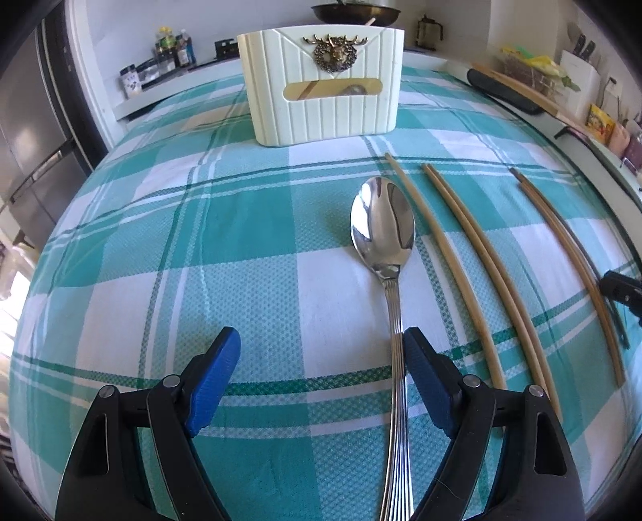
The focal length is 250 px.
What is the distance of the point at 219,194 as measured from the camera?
0.189 metres

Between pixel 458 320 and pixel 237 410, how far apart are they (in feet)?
0.401

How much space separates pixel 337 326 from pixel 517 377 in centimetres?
10.8

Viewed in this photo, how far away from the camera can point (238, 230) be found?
164 mm

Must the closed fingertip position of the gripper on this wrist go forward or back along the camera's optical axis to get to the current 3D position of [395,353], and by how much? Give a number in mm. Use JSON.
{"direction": "back", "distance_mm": 21}

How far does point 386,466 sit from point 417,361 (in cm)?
5.2

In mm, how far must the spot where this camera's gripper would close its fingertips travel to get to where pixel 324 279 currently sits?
28

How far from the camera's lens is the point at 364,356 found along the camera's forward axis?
11.2cm

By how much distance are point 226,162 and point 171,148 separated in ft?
0.415

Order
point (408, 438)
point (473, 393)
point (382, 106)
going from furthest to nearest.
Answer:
point (382, 106) > point (408, 438) > point (473, 393)

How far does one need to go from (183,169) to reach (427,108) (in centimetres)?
34.8

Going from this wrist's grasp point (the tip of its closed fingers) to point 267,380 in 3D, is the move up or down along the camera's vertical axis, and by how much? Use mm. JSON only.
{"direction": "down", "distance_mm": 20}

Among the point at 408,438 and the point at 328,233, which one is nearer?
the point at 408,438

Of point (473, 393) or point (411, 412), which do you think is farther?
point (411, 412)

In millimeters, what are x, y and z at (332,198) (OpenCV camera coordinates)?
(10, -49, 177)

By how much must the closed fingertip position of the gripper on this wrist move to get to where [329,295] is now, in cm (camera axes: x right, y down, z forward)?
(0.6, -1.9, 0.2)

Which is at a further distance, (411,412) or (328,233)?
(328,233)

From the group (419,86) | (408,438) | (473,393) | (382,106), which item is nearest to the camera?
(473,393)

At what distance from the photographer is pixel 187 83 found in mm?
465

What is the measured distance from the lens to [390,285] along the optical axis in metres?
0.131

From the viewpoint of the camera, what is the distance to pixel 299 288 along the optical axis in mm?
136

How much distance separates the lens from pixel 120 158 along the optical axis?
283mm

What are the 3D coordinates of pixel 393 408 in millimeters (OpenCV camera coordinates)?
(34, 65, 95)

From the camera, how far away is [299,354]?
11.5 cm

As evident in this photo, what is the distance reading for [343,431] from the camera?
0.092m

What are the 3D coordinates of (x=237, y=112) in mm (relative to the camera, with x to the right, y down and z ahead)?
(-124, -232, 310)
